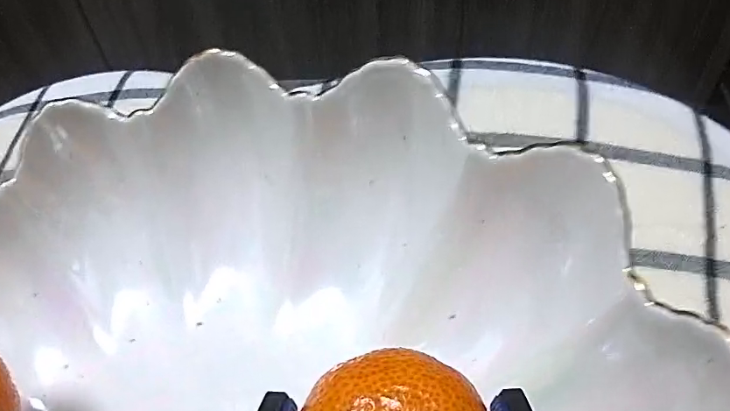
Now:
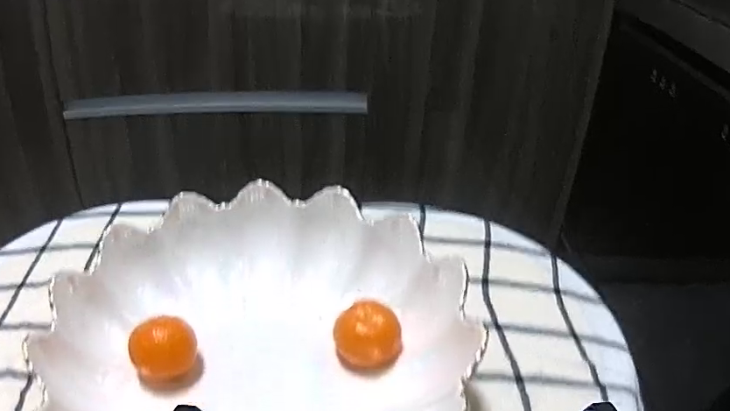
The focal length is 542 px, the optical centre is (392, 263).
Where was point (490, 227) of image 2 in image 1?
[704, 122]
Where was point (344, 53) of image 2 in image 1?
out of view
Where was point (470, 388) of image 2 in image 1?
out of view
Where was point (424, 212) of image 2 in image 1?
[583, 77]
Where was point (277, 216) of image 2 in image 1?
[260, 120]
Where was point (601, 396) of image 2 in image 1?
out of view
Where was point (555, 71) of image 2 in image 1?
out of view
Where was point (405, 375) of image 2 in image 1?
out of view
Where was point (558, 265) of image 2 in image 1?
out of view
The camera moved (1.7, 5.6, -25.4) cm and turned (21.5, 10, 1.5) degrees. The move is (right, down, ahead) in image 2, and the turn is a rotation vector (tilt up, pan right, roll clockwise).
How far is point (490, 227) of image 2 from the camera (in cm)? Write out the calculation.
Same point in image 1: (704, 122)
Lens distortion: too large to triangulate
Depth by eye ~ 52.2 cm
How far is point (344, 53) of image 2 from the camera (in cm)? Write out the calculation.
Same point in image 1: out of view, so can't triangulate
Depth by eye ~ 86.0 cm
